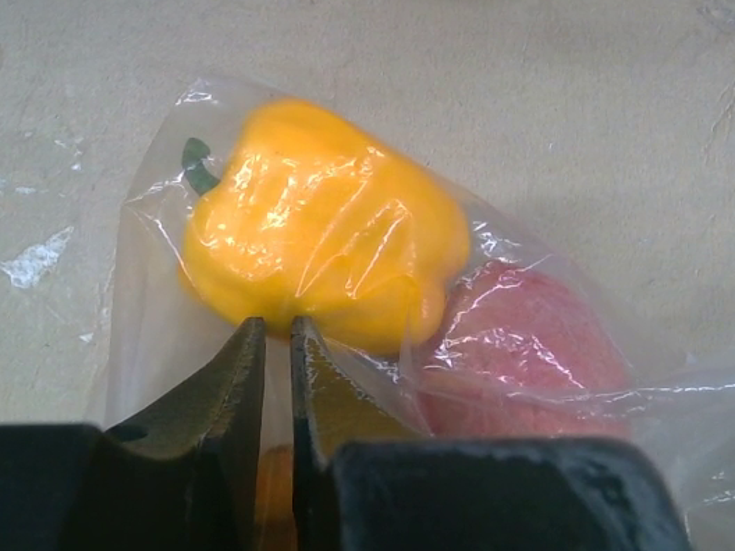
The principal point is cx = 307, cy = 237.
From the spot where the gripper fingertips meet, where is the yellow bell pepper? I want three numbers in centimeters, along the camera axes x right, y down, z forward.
(1.2, -2.8, -0.2)
